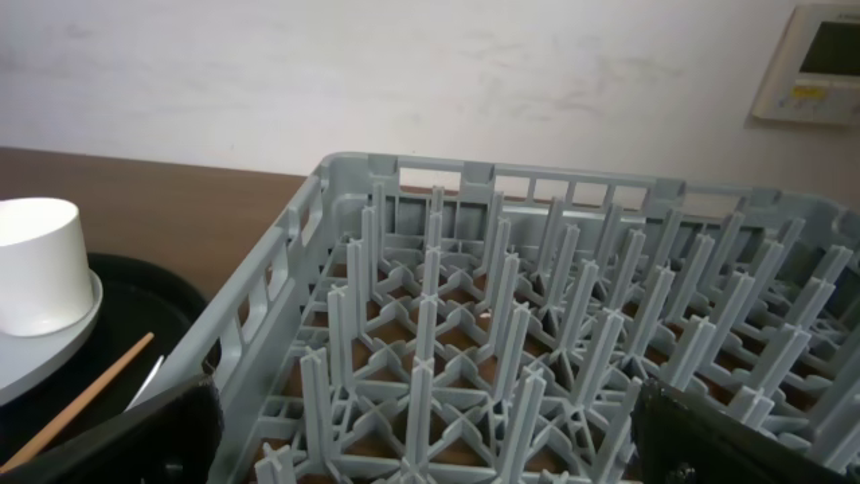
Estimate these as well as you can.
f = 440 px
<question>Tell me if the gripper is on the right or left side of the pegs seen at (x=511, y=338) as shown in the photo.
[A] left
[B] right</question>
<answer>A</answer>
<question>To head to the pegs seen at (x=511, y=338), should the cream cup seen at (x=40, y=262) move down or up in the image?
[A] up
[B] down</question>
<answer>B</answer>
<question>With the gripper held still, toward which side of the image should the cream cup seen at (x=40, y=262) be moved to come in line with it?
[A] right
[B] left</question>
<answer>A</answer>
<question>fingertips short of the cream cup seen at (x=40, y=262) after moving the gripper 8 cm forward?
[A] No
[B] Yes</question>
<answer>B</answer>
